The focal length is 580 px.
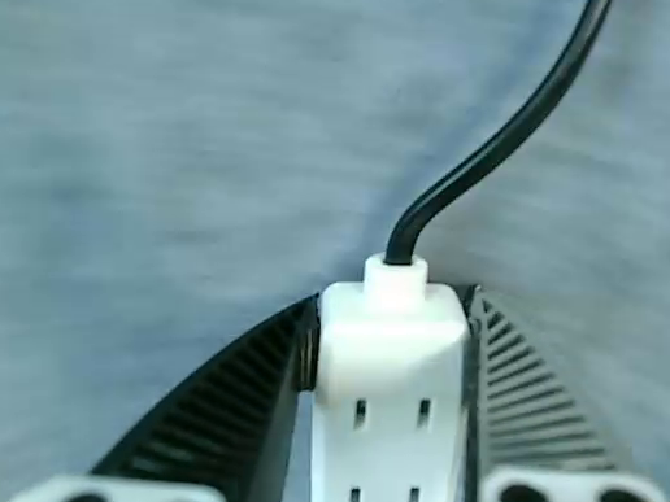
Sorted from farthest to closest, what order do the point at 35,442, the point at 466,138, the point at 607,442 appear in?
the point at 35,442 → the point at 466,138 → the point at 607,442

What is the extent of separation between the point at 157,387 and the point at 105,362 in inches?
0.56

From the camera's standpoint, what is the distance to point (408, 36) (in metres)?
0.109

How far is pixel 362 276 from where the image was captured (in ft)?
0.437

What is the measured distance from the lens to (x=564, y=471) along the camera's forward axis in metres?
0.081

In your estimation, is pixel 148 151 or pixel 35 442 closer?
pixel 148 151

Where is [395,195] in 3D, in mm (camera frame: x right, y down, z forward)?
(13, -12, 121)

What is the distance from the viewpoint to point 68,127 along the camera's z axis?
5.10 inches

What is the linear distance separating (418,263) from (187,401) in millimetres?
52

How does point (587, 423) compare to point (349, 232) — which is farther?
point (349, 232)

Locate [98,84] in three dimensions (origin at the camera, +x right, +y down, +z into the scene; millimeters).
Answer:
(-49, -35, 124)

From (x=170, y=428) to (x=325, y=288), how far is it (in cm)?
5.1

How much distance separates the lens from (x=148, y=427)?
9.3 centimetres

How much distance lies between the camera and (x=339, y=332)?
0.118 m

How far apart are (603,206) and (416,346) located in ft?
0.156

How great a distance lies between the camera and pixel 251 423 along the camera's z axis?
0.314 ft

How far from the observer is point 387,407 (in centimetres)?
12.3
